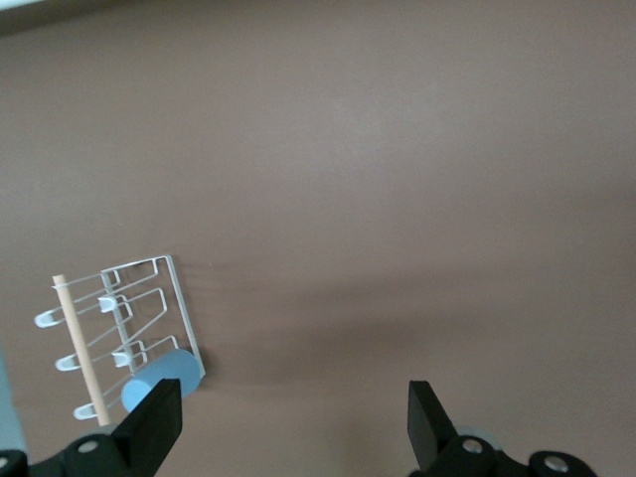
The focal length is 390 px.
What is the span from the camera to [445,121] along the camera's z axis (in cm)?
57.5

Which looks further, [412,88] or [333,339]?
[333,339]

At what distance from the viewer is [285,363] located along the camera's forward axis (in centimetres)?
66.5

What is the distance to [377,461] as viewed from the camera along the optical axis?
0.669m

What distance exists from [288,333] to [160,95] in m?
0.448

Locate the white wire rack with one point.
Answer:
[150, 309]

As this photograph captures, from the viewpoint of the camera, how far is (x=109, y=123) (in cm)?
64.6

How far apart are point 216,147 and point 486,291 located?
0.490 metres

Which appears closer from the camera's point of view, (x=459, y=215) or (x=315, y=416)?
(x=459, y=215)

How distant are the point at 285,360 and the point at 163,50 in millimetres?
551

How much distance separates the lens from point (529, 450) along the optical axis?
2.066 feet

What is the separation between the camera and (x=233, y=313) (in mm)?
665

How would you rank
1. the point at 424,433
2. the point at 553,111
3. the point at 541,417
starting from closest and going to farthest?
the point at 424,433 → the point at 553,111 → the point at 541,417

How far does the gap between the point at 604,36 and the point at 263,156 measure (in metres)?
0.515

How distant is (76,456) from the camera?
10.2 centimetres

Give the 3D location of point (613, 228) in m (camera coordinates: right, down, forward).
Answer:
(0.433, -0.022, 0.565)

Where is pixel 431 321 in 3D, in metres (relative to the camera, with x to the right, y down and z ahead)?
(0.179, 0.127, 0.621)

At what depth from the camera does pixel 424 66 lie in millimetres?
568
